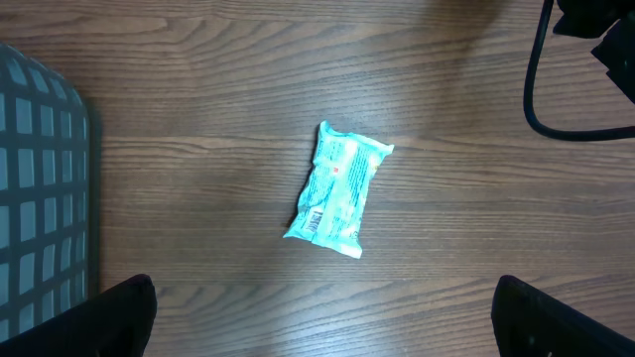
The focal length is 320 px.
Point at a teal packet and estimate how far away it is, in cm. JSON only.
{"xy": [349, 157], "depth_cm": 32.6}
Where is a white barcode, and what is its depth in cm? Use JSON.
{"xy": [316, 217], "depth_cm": 32.9}
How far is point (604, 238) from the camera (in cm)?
38.1
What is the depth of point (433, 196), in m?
0.36
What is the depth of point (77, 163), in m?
0.28
